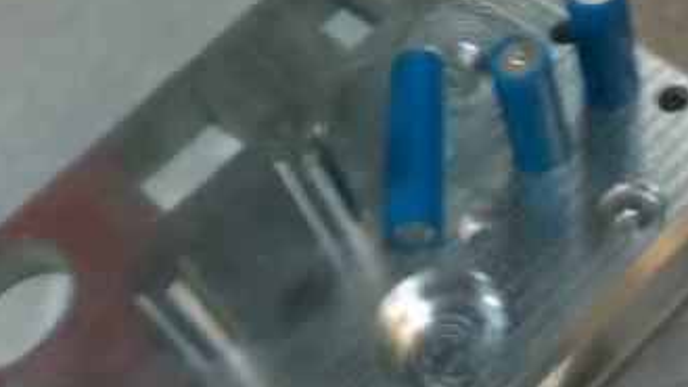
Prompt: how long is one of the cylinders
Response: 6.7 cm

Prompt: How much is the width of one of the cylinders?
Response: 1.7 cm

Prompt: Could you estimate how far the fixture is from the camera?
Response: 36.1 cm

